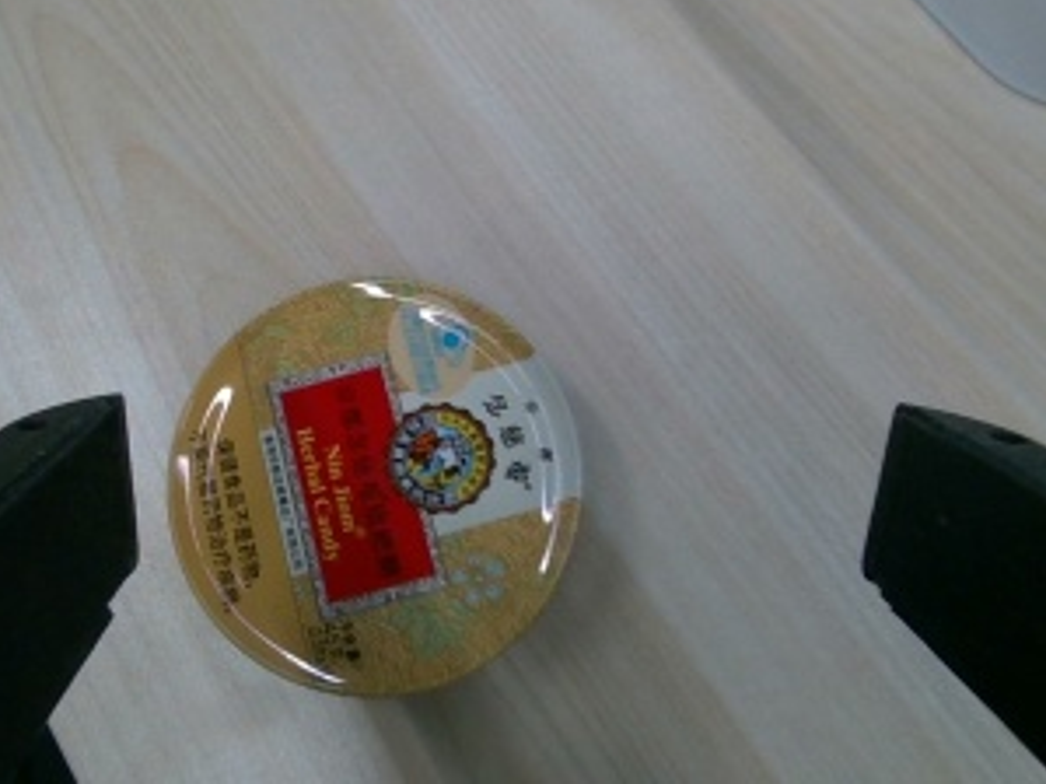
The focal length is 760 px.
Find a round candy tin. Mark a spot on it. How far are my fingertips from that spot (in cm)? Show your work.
Where the fingertips would meet: pixel (482, 408), depth ≈ 11.2 cm
Round candy tin: pixel (376, 484), depth ≈ 12.5 cm
Ahead = object depth − fingertip depth = 12.5 − 11.2 = 1.3 cm
Right of the fingertips ≈ -1.6 cm
Down from the fingertips ≈ 1.3 cm
Total distance = √(ahead² + right² + down²) = √(1.3² + (-1.6)² + 1.3²) = 2.4 cm
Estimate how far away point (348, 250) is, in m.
0.16
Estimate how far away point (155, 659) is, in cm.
14.2
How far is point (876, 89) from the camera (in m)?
0.17
